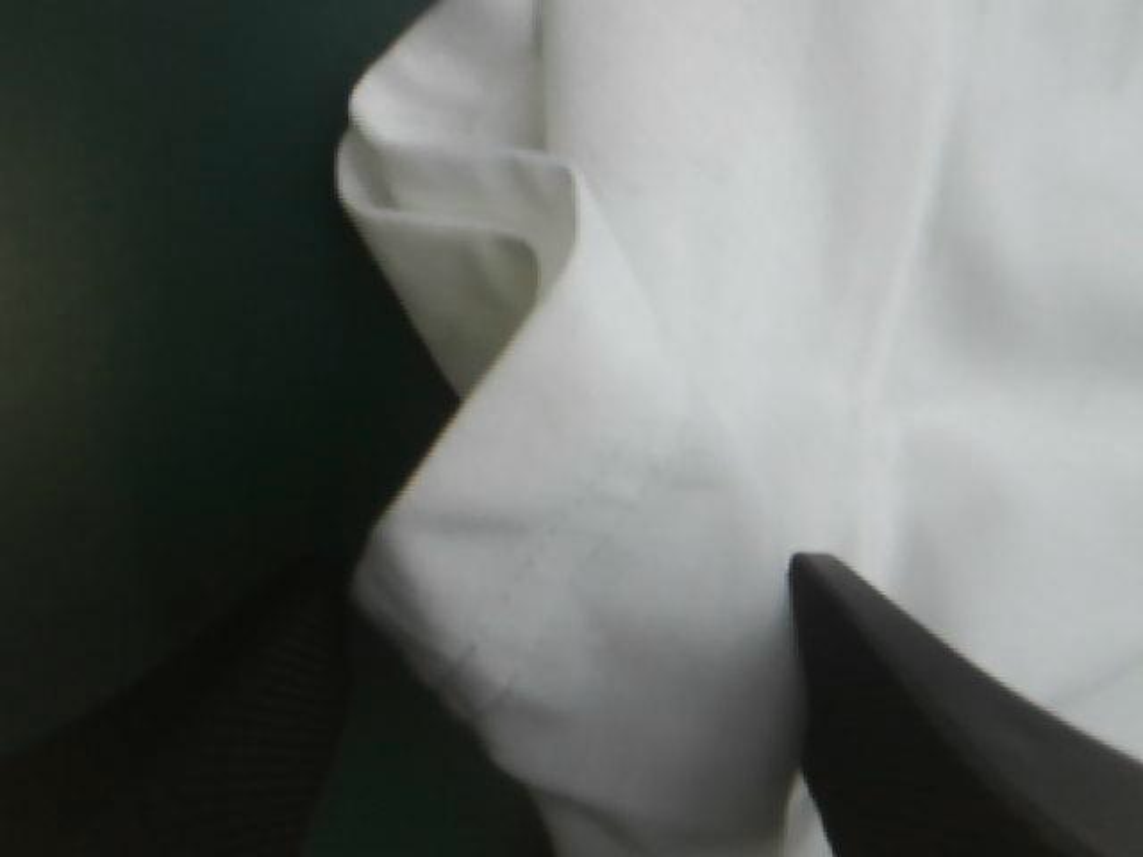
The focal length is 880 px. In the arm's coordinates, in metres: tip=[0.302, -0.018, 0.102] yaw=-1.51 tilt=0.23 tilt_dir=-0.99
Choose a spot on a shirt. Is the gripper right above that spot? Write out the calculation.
Shirt: at (590, 534)
Where the gripper would land: (575, 616)
Offset right in the picture ~ -0.002 m
Offset up in the picture ~ 0.020 m
Picture right, in the arm's axes = (cos(yaw), sin(yaw)) = (cos(-1.51), sin(-1.51)) = (0.061, -0.998)
Picture up, in the arm's axes = (-sin(yaw), cos(yaw)) = (0.998, 0.061)
Move = offset right * picture right + offset up * picture up = -0.002 * (0.061, -0.998) + 0.020 * (0.998, 0.061) = (0.020, 0.003) m
New position = tip + move = (0.302, -0.018) + (0.020, 0.003) = (0.322, -0.015) m
Length of the move = sqrt(0.020**2 + 0.003**2) = 0.02022 m
Lined up (within 0.02 m)? 0.02022 >= 0.02, so no
